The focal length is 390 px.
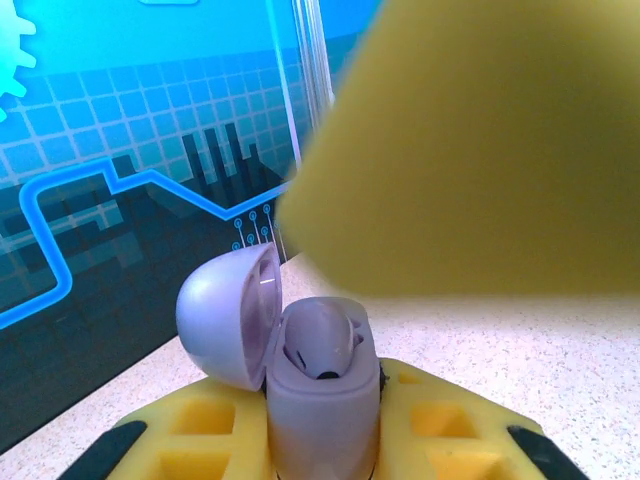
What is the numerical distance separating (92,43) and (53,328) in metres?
0.366

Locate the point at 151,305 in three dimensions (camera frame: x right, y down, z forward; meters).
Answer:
(-0.258, 0.101, 0.593)

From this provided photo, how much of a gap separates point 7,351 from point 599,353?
0.700 meters

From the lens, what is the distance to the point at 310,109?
31.67 inches

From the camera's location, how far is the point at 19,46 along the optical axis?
17.11 inches

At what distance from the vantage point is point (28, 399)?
479 mm

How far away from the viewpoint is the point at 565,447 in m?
0.357

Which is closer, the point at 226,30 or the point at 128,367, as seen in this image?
the point at 128,367

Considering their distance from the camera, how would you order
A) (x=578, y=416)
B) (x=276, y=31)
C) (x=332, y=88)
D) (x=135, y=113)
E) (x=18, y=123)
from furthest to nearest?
(x=332, y=88), (x=276, y=31), (x=135, y=113), (x=18, y=123), (x=578, y=416)

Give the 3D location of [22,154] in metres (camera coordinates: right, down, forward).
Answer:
(-0.346, -0.099, 0.448)

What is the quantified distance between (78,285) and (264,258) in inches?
21.24

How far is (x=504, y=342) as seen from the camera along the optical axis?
19.53 inches

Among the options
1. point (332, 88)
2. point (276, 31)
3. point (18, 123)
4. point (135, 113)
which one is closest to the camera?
point (18, 123)

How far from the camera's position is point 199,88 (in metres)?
0.613

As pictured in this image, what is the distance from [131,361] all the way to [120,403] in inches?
3.18

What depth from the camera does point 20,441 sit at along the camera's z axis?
478mm

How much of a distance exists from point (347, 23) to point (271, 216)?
38.7 centimetres

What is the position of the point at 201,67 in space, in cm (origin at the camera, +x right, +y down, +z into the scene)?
(-18.7, -27.1, 61.0)

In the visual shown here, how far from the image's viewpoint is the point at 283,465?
0.204ft

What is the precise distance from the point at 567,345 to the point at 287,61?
0.654 m

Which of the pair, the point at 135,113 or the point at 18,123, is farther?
the point at 135,113

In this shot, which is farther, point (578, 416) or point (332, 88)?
point (332, 88)

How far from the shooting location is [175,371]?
550mm
